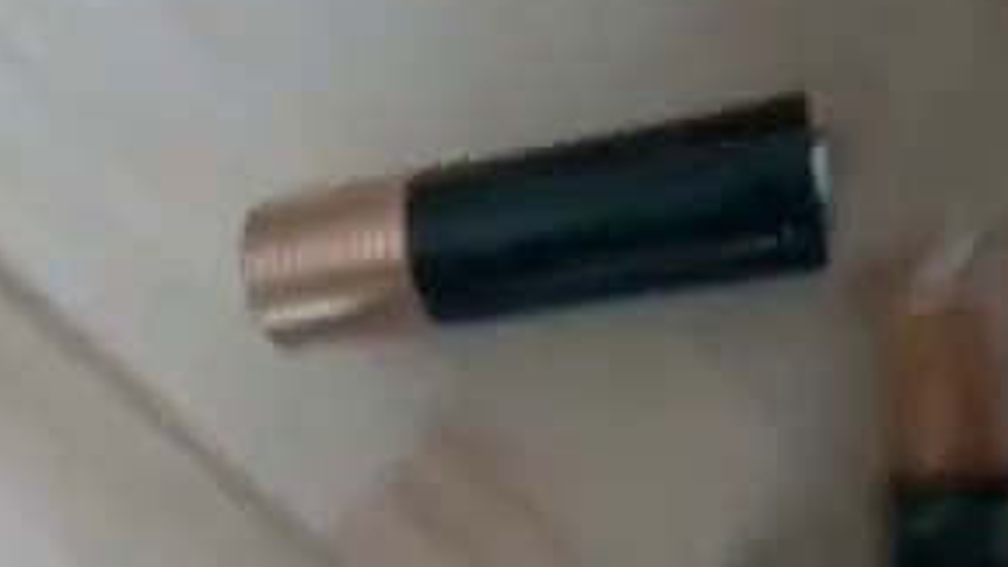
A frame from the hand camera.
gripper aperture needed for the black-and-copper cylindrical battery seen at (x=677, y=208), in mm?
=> 13
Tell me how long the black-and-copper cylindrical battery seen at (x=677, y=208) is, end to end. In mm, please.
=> 53
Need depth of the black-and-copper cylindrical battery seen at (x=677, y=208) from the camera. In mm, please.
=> 91
